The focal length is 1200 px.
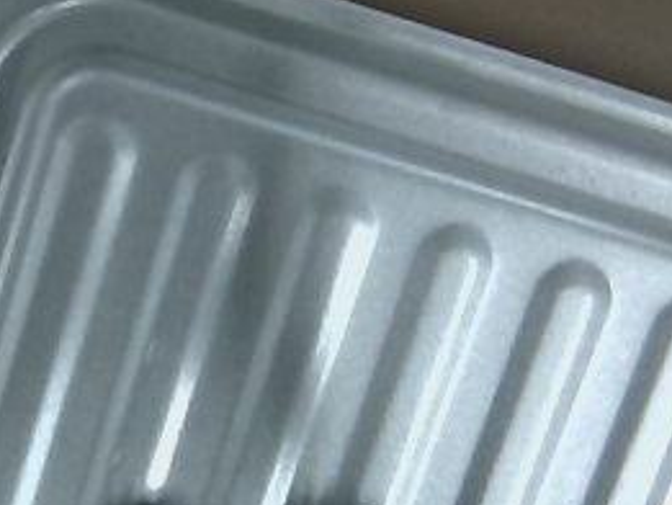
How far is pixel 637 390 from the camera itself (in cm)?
20.5

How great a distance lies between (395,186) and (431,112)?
1.3 centimetres

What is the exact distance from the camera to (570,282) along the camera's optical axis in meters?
0.201

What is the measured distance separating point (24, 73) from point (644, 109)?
0.315ft

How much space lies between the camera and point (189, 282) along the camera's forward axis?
19.3 cm

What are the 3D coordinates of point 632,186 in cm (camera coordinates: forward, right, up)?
(20.1, 4.6, 1.0)

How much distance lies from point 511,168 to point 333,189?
28mm

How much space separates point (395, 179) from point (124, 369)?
0.053m

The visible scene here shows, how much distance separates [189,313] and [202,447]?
2.3cm

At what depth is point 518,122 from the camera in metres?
0.197

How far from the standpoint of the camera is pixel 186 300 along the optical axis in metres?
0.193

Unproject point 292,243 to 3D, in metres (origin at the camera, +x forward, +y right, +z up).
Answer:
(0.195, -0.007, 0.001)

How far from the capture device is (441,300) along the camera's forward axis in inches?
7.83

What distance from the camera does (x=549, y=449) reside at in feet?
0.670

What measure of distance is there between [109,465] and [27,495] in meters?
0.015

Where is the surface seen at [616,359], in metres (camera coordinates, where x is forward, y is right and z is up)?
(0.204, 0.045, -0.018)

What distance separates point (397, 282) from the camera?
19.8 cm

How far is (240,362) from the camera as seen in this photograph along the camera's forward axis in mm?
196
